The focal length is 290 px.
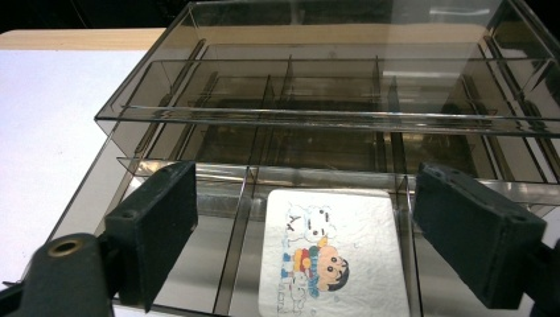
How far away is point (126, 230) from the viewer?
6.5 cm

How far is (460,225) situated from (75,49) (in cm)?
54.0

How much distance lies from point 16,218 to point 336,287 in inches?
10.66

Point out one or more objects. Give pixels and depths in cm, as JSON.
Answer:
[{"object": "square card", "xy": [334, 254], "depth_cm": 12.0}]

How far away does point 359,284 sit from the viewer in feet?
0.367

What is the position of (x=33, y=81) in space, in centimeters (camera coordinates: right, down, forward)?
(-31.5, -10.0, 36.6)

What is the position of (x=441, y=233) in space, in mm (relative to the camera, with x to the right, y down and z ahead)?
(48, 22, 84)

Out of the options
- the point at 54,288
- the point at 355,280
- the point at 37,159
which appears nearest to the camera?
the point at 54,288

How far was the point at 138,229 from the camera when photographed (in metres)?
0.065

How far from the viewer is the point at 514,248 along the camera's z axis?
64 mm

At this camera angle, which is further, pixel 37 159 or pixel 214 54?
pixel 37 159

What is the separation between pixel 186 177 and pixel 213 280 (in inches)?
4.92

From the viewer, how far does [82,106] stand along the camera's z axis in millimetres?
323

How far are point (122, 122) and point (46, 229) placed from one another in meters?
0.149

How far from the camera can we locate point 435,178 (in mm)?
84

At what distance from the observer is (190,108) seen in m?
0.146

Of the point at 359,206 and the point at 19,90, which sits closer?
the point at 359,206

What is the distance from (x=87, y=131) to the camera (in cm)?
29.5
